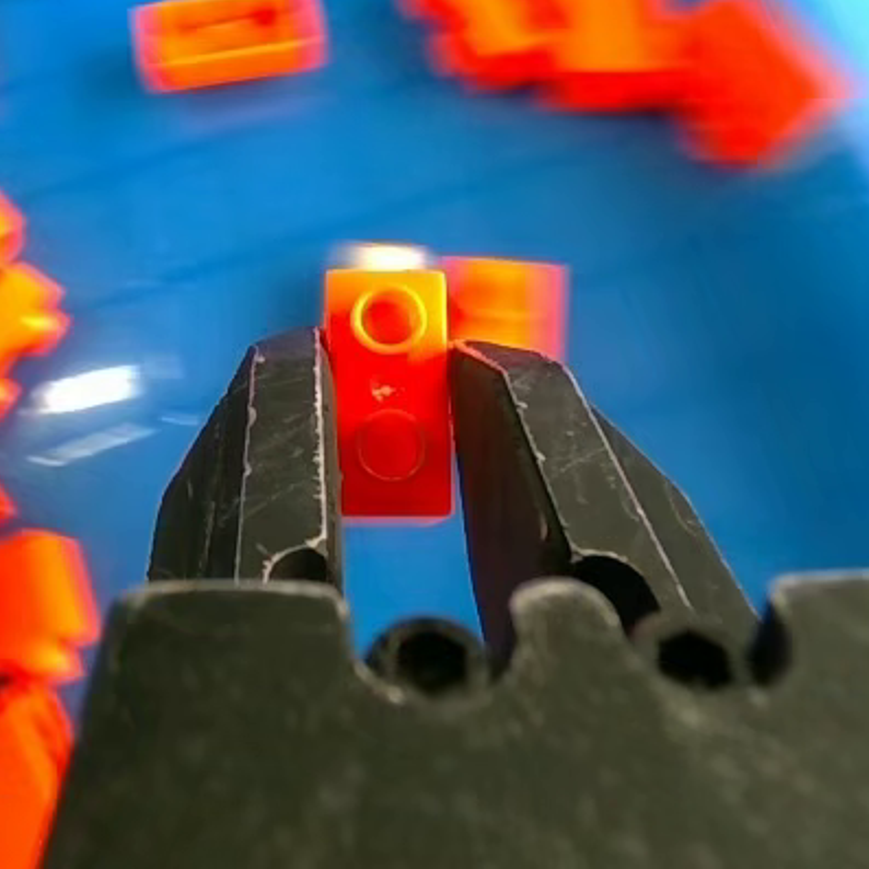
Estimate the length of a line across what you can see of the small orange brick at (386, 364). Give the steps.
Physical span ≈ 3.3 cm
Edge pixels: (383, 270), (393, 519)
Span in the image = √((393 − 383)² + (519 − 270)²) = 249 px
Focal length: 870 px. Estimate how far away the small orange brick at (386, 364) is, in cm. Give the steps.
Depth = focal length × physical span / span in the image = 870 × 3.3 / 249 = 11.5 cm
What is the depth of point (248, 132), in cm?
18.9
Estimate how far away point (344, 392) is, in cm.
11.3
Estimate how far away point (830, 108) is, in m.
0.165
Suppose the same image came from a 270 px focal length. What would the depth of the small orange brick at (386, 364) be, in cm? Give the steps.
Depth = focal length × physical span / span in the image = 270 × 3.3 / 249 = 3.6 cm
